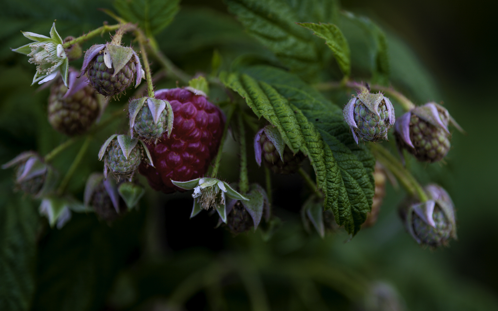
[request] depth of the unripe green raspberry at pixel (425, 132)
Give it in millimetres. Answer in JSON.
[reply] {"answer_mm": 109}
[request] depth of the green leaf at pixel (312, 137)
Give it in millimetres. Answer in JSON.
[reply] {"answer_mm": 100}
[request] depth of the ripe red raspberry at pixel (184, 141)
Give it in millimetres. Answer in JSON.
[reply] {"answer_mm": 105}
[request] depth of the green sepal at pixel (255, 205)
Give it in millimetres. Answer in JSON.
[reply] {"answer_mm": 106}
